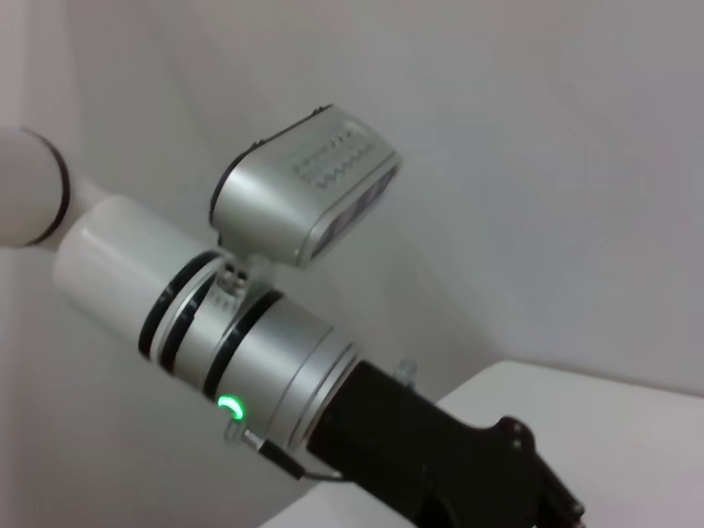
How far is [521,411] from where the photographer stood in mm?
686

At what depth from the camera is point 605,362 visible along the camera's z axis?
0.667 meters

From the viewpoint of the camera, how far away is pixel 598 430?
0.594m

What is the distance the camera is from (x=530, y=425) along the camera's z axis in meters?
0.652

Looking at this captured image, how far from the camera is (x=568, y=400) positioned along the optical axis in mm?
663

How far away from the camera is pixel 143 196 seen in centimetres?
102.4

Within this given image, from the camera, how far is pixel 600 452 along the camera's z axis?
56.5 centimetres
